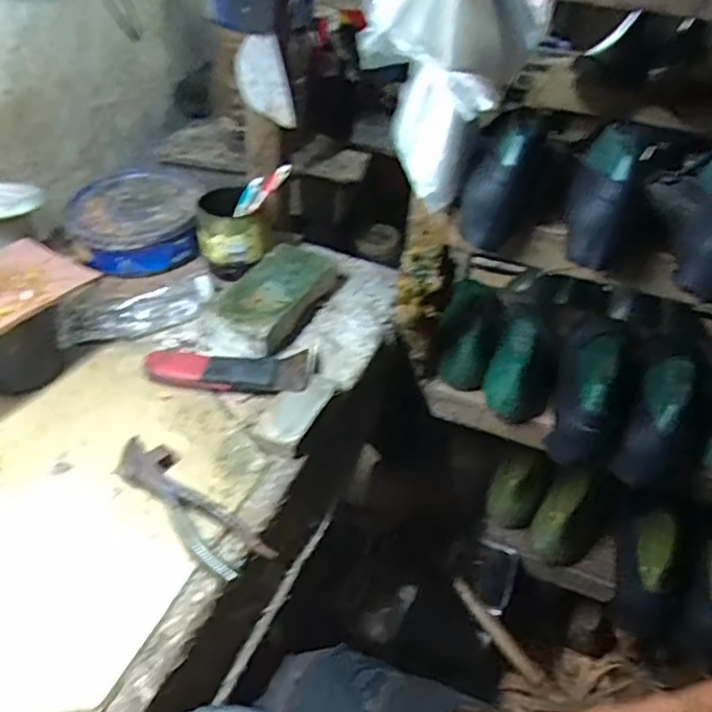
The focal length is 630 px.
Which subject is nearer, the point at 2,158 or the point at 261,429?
the point at 261,429

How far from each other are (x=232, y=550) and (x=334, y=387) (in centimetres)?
20.9

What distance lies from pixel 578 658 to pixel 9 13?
130.2 cm

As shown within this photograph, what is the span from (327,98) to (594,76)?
54.5 cm

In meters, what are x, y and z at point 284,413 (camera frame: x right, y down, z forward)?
(-0.072, 0.058, 0.638)

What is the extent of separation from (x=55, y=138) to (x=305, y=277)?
22.59 inches

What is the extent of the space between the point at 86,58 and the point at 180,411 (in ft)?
2.359

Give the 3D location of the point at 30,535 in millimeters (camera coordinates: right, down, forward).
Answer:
(-278, 153, 540)

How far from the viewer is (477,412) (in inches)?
32.36

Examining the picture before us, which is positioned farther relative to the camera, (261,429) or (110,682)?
(261,429)

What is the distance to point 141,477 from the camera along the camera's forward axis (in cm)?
57.4

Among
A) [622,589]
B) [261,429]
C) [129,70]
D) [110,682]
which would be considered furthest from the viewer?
[129,70]

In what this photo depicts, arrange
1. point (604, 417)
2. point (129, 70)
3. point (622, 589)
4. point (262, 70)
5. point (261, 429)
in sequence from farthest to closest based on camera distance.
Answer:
point (129, 70) → point (622, 589) → point (262, 70) → point (604, 417) → point (261, 429)

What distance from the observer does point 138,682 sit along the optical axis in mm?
447

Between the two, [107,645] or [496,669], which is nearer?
[107,645]

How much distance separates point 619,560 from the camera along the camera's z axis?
0.925 m

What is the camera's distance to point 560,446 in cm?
74.0

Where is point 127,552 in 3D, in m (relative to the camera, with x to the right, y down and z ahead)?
(-0.195, 0.168, 0.539)

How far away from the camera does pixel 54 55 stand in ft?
3.249

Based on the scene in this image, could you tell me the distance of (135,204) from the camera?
34.64 inches

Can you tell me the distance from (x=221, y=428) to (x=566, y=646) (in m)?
0.727

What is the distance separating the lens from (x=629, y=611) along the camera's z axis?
0.918m

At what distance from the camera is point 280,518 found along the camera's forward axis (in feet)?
1.873
